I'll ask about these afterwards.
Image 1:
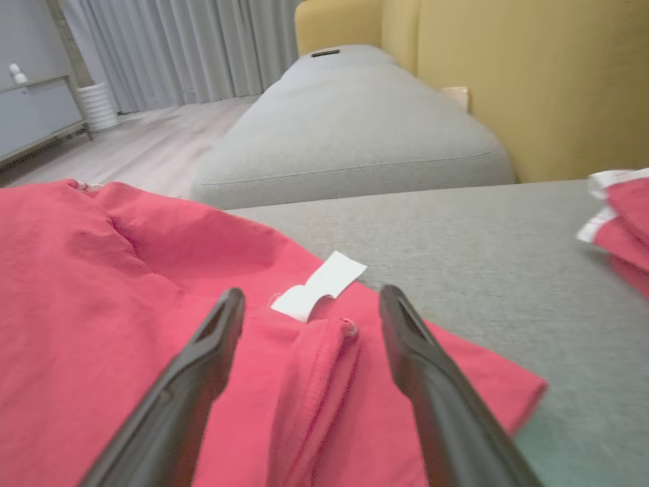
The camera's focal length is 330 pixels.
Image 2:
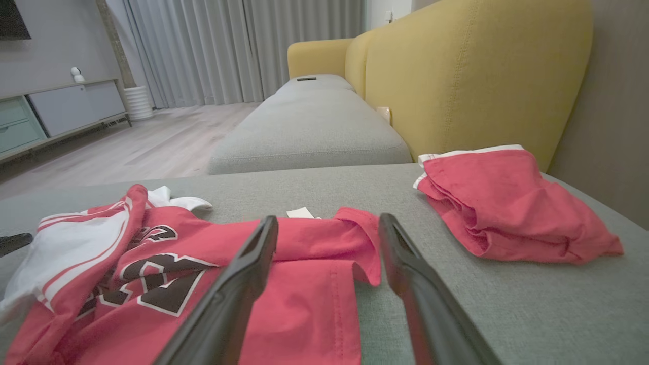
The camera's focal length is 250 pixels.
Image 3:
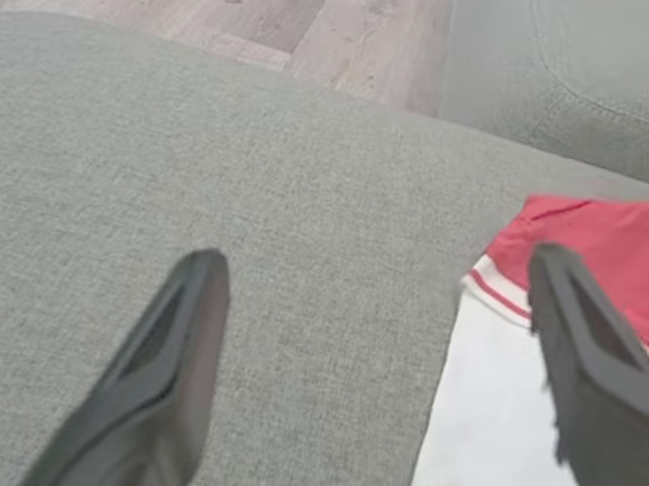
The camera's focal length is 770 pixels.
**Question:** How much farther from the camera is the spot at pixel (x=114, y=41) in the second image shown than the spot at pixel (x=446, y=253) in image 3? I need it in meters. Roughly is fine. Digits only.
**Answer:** 2.36

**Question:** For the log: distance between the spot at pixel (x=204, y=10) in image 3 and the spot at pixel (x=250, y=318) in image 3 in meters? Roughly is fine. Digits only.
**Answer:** 1.18

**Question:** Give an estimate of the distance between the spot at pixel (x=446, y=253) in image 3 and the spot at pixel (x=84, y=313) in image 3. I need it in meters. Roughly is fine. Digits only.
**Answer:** 0.15

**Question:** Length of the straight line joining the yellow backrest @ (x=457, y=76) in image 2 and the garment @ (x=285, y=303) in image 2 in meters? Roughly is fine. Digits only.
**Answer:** 0.56

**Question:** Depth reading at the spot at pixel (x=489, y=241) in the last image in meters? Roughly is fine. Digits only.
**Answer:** 0.34

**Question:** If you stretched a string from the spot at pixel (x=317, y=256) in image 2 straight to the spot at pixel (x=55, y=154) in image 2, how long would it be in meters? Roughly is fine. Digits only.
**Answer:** 2.82

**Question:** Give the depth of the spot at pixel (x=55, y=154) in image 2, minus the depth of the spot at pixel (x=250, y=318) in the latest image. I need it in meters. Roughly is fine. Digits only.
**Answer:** 1.67

